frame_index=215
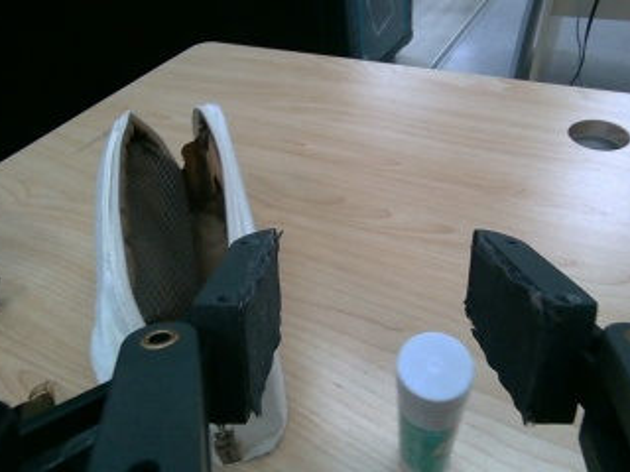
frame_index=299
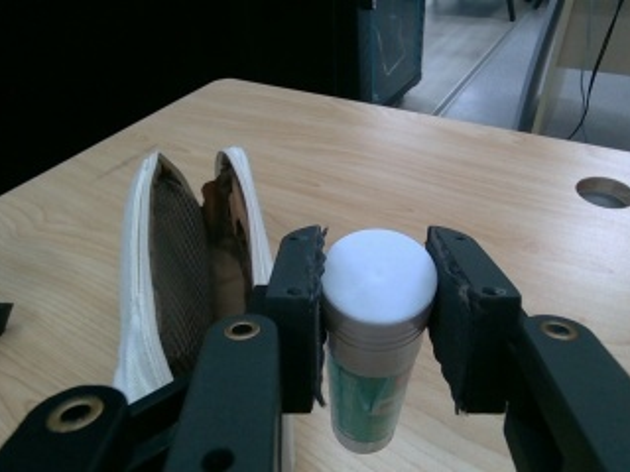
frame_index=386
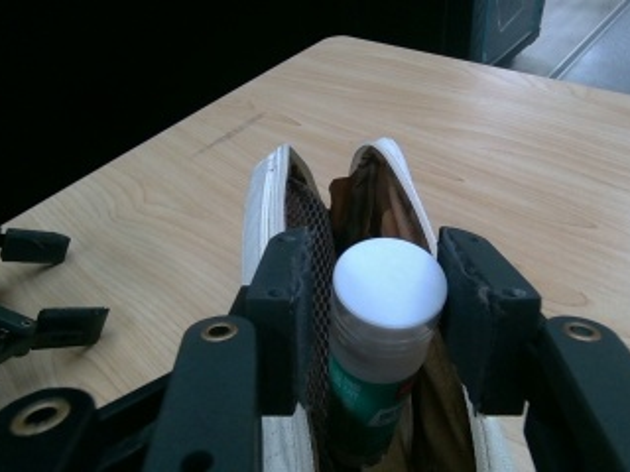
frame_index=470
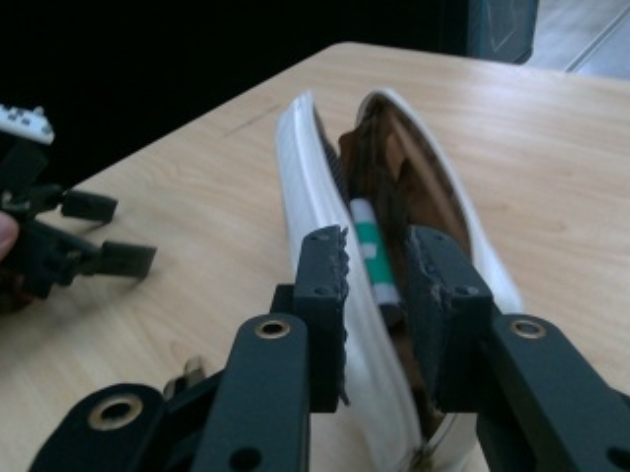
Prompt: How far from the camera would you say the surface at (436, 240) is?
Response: 0.097 m

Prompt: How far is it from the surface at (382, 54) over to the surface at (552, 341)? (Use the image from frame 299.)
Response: 1.754 m

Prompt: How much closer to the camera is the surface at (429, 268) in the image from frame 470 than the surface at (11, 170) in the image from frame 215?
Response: 0.381 m

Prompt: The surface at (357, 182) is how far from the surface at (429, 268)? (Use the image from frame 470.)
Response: 0.229 m

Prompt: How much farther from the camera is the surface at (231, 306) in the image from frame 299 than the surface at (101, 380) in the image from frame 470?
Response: 0.046 m

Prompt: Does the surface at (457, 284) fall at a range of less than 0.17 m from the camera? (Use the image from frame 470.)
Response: Yep

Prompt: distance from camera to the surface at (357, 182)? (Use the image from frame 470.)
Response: 0.310 m

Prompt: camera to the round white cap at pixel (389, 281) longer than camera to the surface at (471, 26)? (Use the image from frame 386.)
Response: Nope

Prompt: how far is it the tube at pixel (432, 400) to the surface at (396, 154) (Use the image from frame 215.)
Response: 0.285 m

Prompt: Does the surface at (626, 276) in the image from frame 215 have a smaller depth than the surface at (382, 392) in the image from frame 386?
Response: Nope

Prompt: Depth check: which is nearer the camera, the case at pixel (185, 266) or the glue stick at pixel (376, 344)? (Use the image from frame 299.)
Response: The glue stick

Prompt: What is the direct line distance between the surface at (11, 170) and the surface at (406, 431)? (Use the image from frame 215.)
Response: 0.488 m

